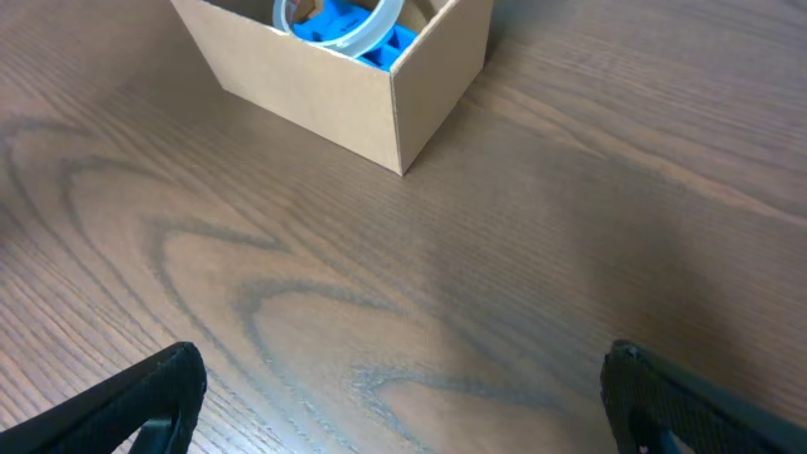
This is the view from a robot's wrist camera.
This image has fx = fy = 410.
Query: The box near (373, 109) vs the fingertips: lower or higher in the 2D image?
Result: The box near (373, 109) is higher in the 2D image.
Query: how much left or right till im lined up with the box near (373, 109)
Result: 1.8 cm to the left or so.
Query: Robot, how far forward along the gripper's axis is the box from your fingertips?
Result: Still 19.5 cm.
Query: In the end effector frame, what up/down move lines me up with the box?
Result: Should be 3.0 cm up.
